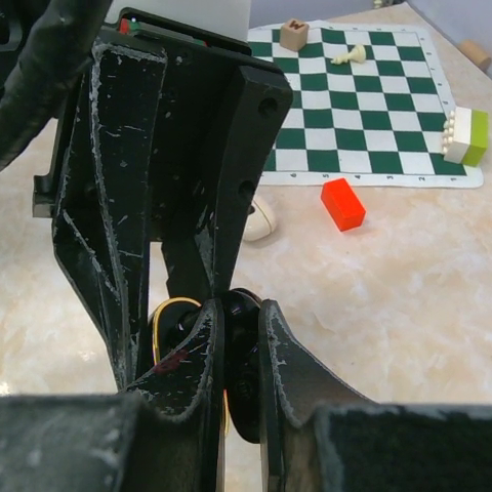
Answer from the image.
I want to know how far the white-and-green block near <467, 136> is from the camera. I need it in metres.

0.507 metres

How wide does the hand have to open to take the orange-red block near <343, 203>? I need it in metres.

0.034 metres

Which is farther out, the green chessboard mat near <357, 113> or the orange-red block near <343, 203>?

the green chessboard mat

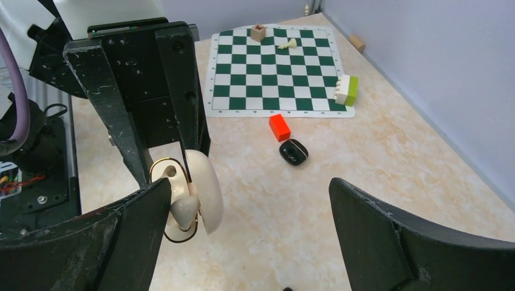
I want to know how far the black glossy charging case is from the camera. I need it in metres.

0.497 metres

How wide does the hand have to open to take the green-white block near <347, 90>? I need it in metres.

0.045 metres

